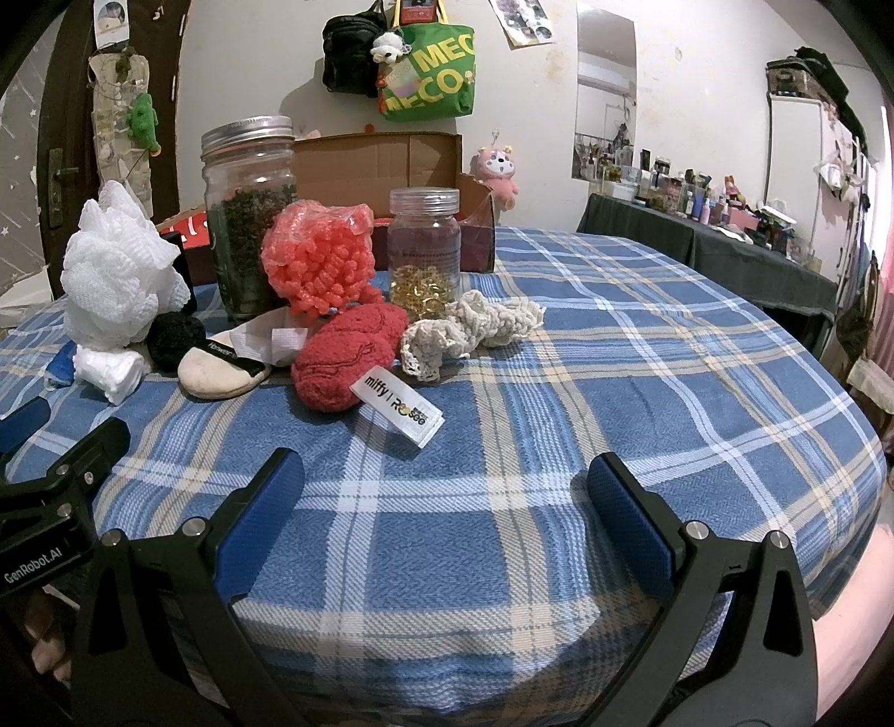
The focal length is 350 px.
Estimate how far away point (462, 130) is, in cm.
111.0
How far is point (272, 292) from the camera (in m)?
0.176
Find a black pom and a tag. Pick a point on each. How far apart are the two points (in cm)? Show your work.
Black pom: pixel (175, 339), depth ≈ 14.4 cm
Tag: pixel (400, 406), depth ≈ 10.9 cm
Gap in the image plane ≈ 13.2 cm
Depth gap = 14.4 − 10.9 = 3.5 cm
Distance = √(gap in the image plane² + depth gap²) = √(13.2² + 3.5²) = 13.7 cm
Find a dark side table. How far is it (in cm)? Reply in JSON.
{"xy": [703, 251], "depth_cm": 68.8}
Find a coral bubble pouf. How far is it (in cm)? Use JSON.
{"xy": [317, 257], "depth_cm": 12.8}
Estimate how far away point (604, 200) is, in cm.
112.0
